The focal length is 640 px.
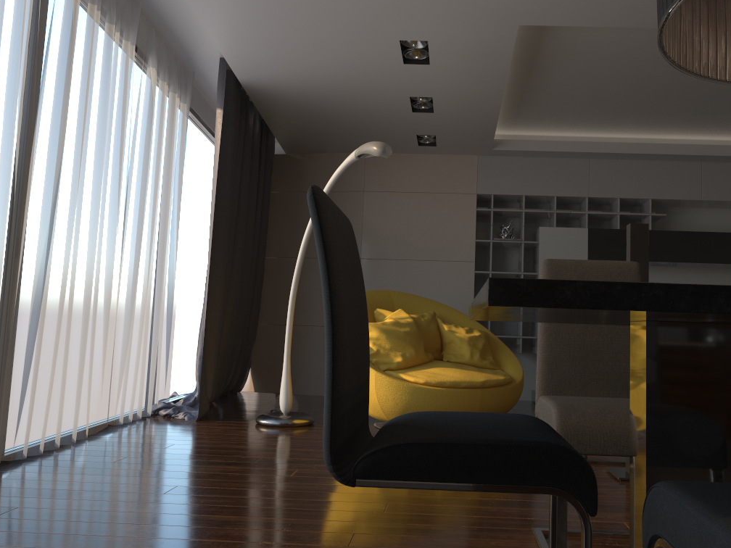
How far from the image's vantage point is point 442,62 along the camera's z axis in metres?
4.28

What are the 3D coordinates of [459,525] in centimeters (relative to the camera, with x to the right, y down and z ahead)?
(33, 89, 226)

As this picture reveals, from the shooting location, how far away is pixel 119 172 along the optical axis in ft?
13.2

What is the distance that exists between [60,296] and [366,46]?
2319 millimetres

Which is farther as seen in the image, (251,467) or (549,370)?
(251,467)

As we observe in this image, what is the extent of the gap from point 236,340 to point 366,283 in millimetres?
1391

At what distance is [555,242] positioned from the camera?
247 inches

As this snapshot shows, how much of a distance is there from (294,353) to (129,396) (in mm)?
2351

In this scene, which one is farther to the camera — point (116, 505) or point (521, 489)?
point (116, 505)

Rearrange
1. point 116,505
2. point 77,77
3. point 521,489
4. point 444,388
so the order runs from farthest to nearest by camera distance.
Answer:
point 444,388 → point 77,77 → point 116,505 → point 521,489

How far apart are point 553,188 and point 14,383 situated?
4.94 m

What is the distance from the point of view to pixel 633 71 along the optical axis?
15.1ft

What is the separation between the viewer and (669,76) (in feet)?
15.2

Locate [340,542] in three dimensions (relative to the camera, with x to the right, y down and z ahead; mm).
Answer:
(-78, 860, 2071)

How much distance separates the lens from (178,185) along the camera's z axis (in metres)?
5.12

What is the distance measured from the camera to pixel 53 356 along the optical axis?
3.41m

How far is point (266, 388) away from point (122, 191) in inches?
120

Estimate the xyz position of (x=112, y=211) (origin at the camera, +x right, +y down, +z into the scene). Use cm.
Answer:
(-150, -38, 400)

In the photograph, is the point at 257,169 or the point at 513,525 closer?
the point at 513,525

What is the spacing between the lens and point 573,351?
2168mm

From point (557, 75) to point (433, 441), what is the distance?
14.0ft

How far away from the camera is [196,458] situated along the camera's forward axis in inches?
132

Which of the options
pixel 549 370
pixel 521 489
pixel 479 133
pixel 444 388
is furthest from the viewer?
pixel 479 133
